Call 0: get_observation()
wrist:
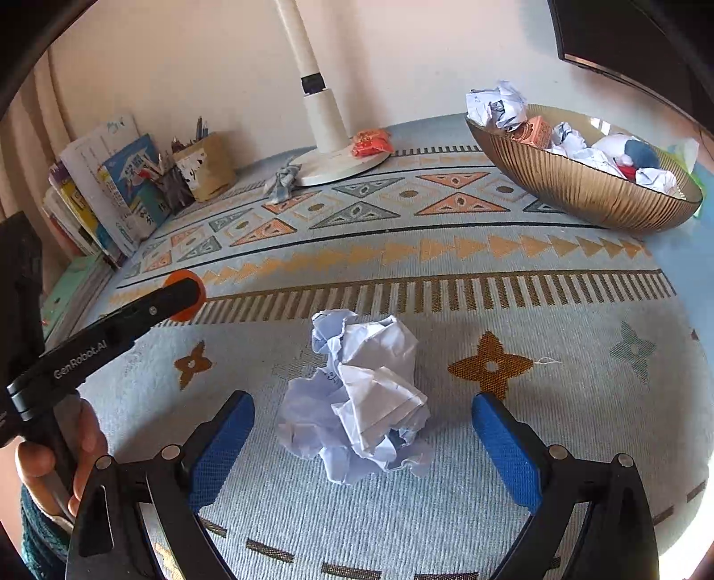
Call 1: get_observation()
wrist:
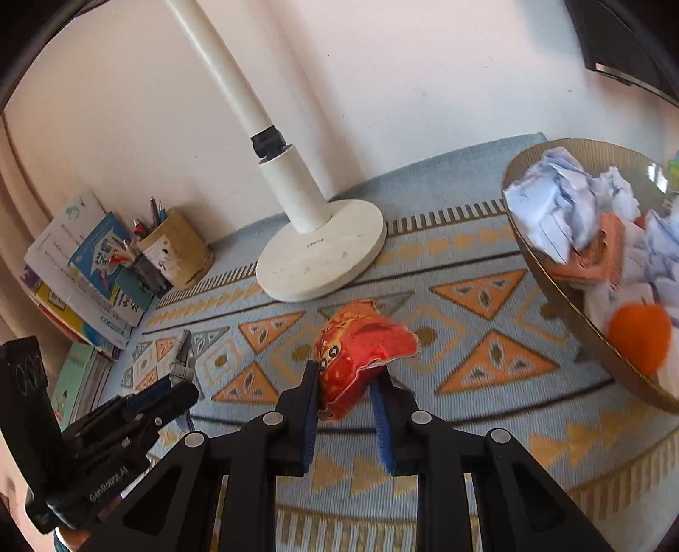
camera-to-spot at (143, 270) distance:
39.8 cm
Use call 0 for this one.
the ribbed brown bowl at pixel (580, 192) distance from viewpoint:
12.9 cm
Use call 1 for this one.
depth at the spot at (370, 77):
21.8 cm
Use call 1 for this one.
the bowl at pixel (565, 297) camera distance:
8.2 cm
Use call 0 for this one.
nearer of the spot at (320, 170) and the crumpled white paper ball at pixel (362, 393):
The crumpled white paper ball at pixel (362, 393)
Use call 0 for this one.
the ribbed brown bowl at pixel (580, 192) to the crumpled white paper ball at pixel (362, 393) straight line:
19.0 cm
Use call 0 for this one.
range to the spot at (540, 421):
10.4 cm
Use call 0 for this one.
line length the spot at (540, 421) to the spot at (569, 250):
14.0 cm
